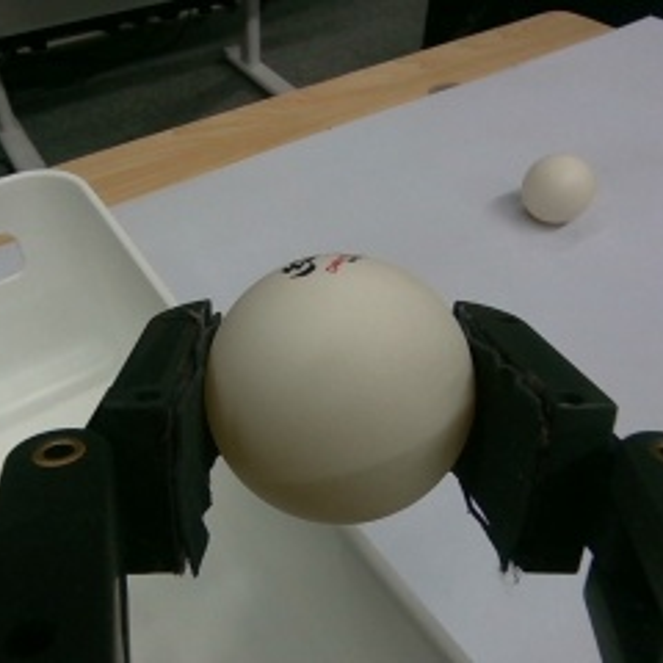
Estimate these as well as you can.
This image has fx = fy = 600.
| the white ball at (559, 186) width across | 3.9 centimetres |
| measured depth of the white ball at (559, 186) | 34.0 centimetres |
